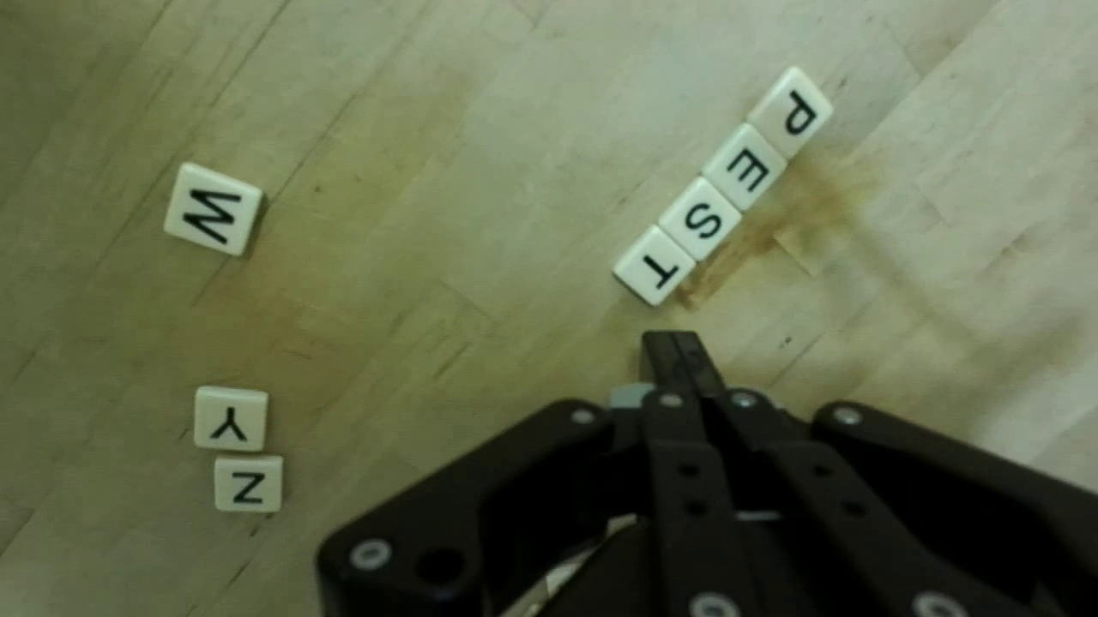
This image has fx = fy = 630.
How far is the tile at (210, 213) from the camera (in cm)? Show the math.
True size ≈ 1.9 cm
Opposite edges: (199, 244), (224, 175)
Apparent size = √((224 - 199)² + (244 - 175)²) = 73 px
Depth = focal length × true size / apparent size = 630 × 1.9 / 73 = 16.4 cm
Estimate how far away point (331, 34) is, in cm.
15.1
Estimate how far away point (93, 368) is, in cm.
17.2
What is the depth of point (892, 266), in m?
0.206
